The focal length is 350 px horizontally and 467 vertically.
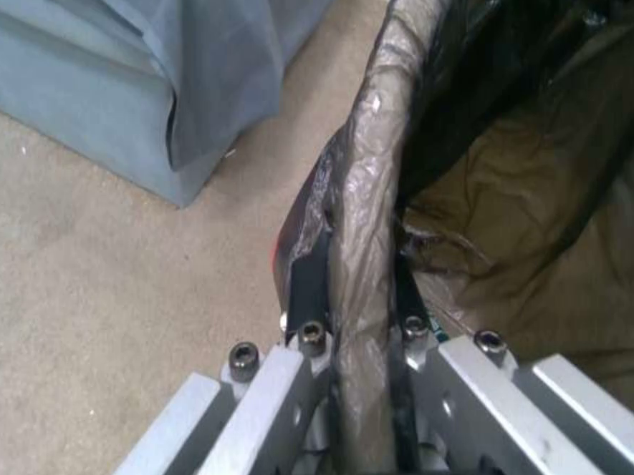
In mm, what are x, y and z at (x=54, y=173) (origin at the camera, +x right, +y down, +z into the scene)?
(-388, -71, 511)

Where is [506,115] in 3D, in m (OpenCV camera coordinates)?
(0.109, -0.053, 0.203)

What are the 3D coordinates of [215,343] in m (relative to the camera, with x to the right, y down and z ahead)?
(-0.125, 0.098, 0.436)

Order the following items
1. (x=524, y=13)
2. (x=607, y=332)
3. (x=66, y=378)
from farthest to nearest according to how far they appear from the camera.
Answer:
1. (x=66, y=378)
2. (x=607, y=332)
3. (x=524, y=13)

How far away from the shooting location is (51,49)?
392 millimetres

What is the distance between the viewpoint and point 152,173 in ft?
1.545

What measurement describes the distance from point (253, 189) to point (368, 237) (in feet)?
1.550

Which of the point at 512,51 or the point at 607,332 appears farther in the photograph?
the point at 607,332

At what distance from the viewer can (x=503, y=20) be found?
0.165 meters

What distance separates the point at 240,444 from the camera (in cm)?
7.0

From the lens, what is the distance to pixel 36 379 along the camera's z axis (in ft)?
1.246

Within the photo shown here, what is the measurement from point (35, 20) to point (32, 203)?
213 mm

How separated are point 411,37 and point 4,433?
1.516 ft

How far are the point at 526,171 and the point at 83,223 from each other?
0.524m

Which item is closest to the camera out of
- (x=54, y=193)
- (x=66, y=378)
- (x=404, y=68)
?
(x=404, y=68)

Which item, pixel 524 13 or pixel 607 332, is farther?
pixel 607 332

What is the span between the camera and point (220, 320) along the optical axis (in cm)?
45.0

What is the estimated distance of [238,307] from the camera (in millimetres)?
463

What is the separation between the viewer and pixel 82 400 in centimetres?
38.0

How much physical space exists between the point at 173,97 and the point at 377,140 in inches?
10.54

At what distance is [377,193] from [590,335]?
7.09 inches

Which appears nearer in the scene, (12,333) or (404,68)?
(404,68)

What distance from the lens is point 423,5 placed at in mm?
127
